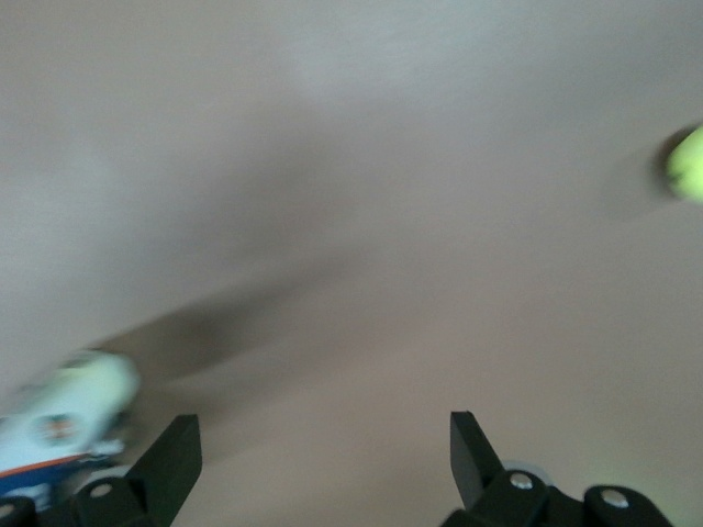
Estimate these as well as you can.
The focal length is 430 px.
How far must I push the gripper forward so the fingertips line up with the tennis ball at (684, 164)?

0.219 metres.

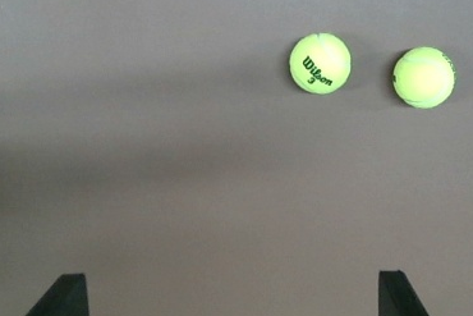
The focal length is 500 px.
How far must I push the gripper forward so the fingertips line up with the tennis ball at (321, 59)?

0.368 metres.

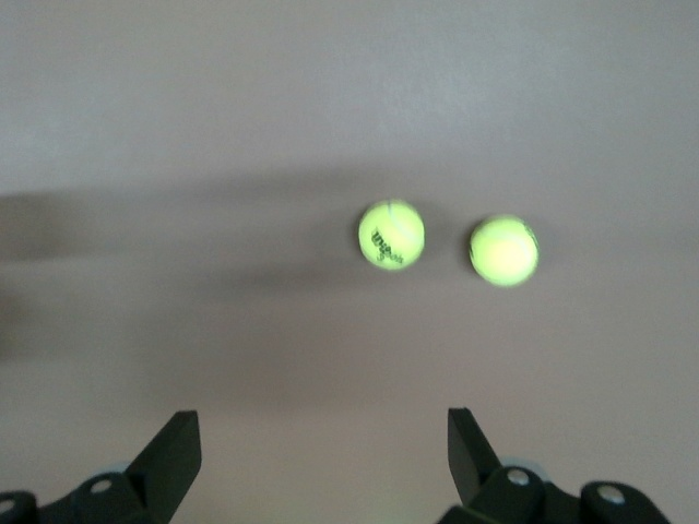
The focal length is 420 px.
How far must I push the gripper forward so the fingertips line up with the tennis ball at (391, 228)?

0.252 metres.

